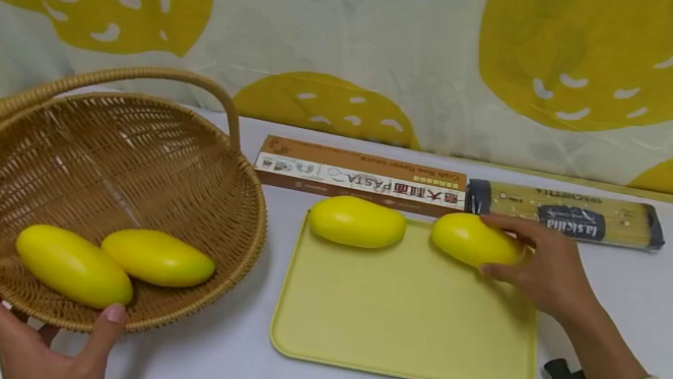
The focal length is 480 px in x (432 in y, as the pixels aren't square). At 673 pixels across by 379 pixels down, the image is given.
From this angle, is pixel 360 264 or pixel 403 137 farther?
pixel 403 137

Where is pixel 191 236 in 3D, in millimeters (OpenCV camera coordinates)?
(-174, 63, 590)

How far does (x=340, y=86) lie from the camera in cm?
63.0

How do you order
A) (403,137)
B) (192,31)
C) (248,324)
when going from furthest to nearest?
(403,137)
(192,31)
(248,324)

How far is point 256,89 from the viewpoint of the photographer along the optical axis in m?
0.671

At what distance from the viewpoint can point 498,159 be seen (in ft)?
2.303

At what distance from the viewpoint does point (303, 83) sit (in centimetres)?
64.5

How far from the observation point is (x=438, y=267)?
0.573 meters

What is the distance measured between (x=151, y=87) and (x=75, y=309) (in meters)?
0.388

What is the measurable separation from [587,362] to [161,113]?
21.81 inches

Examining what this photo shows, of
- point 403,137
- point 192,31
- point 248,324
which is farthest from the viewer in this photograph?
point 403,137

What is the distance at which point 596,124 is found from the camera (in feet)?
1.971

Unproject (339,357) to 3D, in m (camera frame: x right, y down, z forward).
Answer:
(0.003, 0.202, 0.505)

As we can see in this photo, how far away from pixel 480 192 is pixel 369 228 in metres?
0.167

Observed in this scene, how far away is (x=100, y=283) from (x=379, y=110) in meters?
0.405

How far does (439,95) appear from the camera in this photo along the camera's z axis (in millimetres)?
599

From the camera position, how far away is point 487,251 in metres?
0.562

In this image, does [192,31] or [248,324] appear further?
[192,31]

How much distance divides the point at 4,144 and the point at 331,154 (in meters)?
0.350

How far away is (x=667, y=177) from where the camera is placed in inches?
26.18

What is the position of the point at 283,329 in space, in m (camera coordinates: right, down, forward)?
(-0.059, 0.173, 0.525)

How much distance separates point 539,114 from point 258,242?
40.0 cm

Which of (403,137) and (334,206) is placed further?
(403,137)
